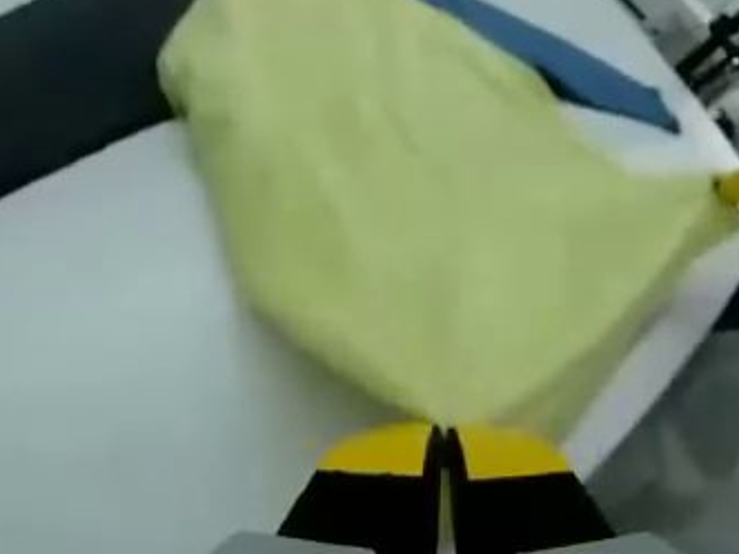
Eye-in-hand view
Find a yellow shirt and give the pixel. <401, 192>
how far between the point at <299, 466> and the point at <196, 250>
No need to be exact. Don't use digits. ten centimetres
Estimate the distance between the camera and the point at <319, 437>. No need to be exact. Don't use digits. eighteen centimetres
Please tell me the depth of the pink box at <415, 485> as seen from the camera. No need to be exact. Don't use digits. pink box not visible
